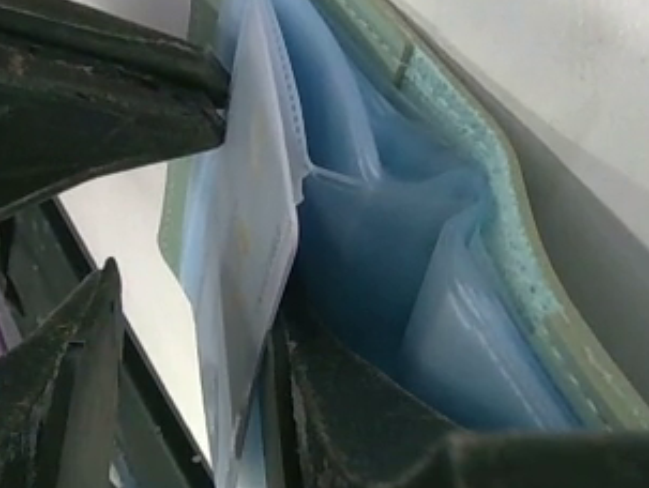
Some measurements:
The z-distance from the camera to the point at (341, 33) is 0.125 m.
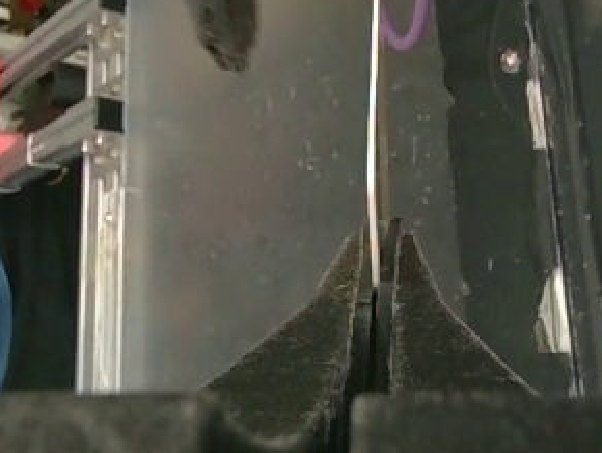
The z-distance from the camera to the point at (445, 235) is 0.430 m.
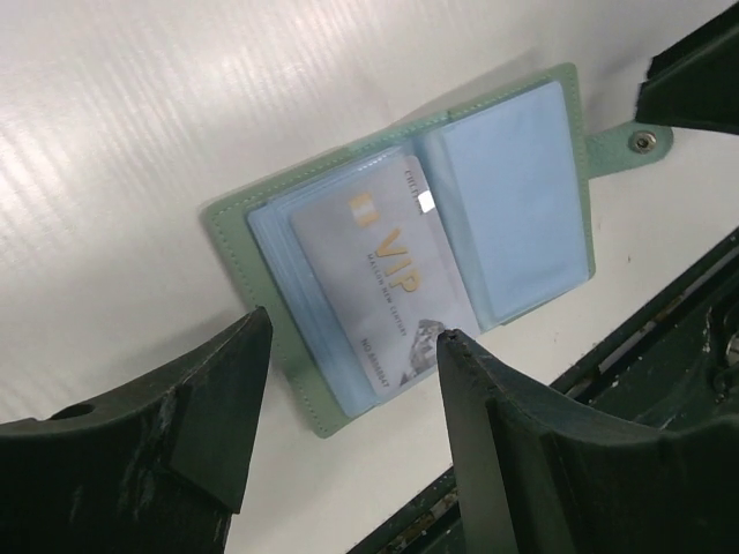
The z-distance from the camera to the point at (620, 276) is 0.259 m.
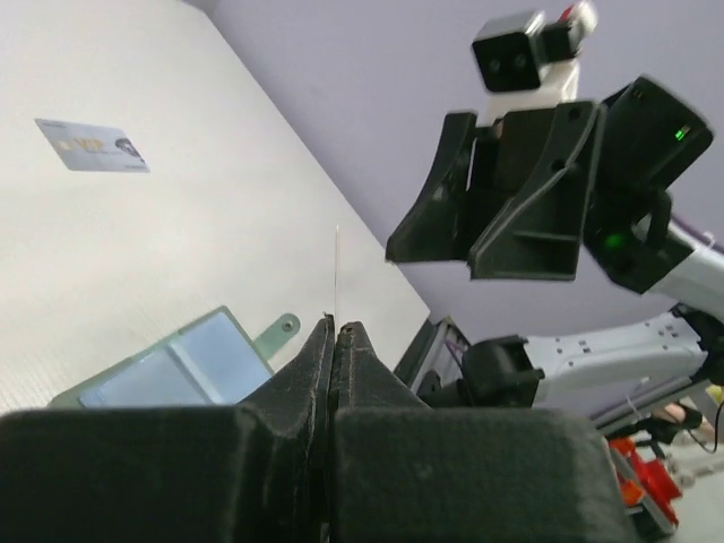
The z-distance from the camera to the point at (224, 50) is 0.792 m.
